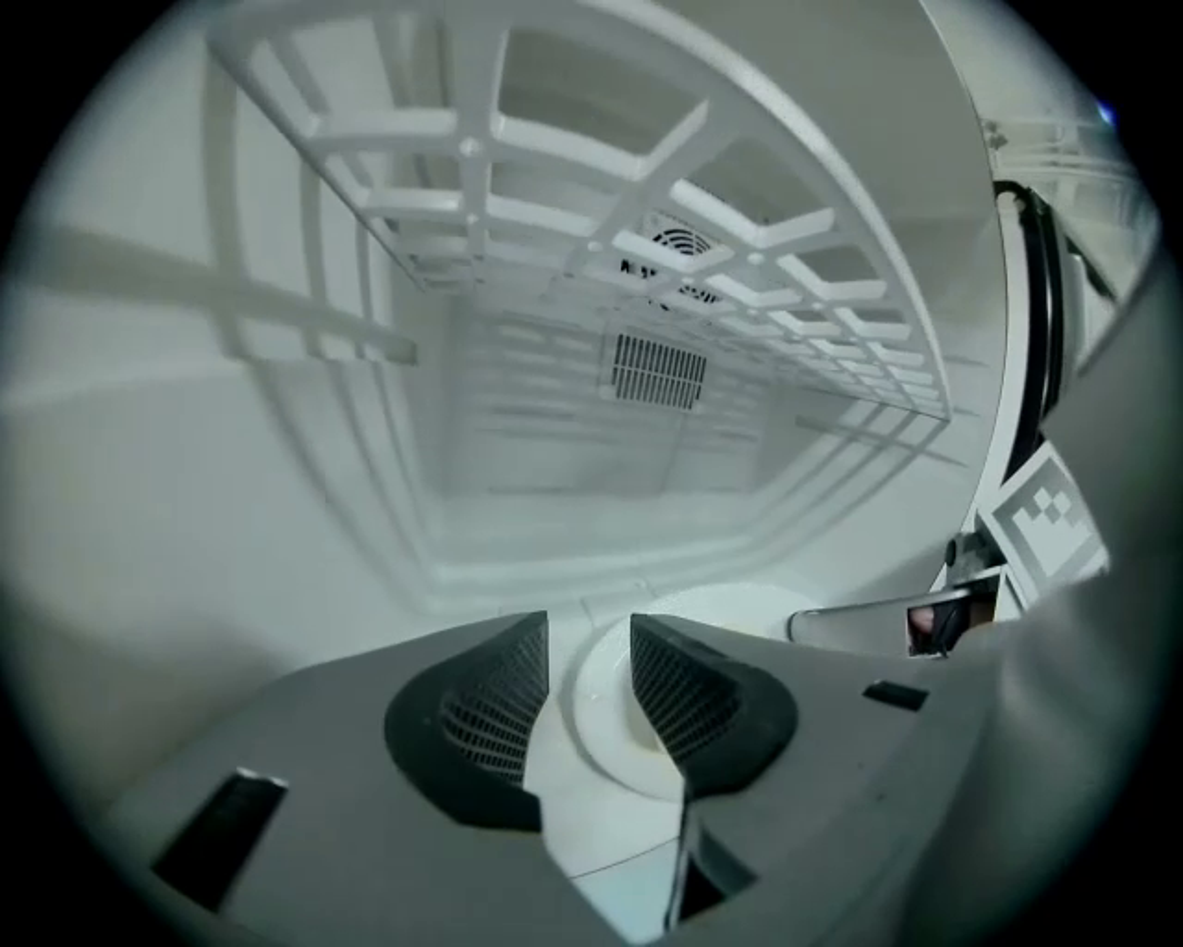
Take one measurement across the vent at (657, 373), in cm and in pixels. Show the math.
Actual size ≈ 4.9 cm
Endpoints: (652, 403), (663, 343)
Size in the image = √((663 − 652)² + (403 − 343)²) = 61 px
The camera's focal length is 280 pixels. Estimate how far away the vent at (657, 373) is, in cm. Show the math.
Distance = focal length × actual size ÷ size in the image = 280 × 4.9 ÷ 61 = 22.5 cm
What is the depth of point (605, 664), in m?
0.156
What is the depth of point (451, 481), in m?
0.185
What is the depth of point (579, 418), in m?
0.203
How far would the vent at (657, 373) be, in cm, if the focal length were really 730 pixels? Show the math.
Distance = focal length × actual size ÷ size in the image = 730 × 4.9 ÷ 61 = 58.6 cm
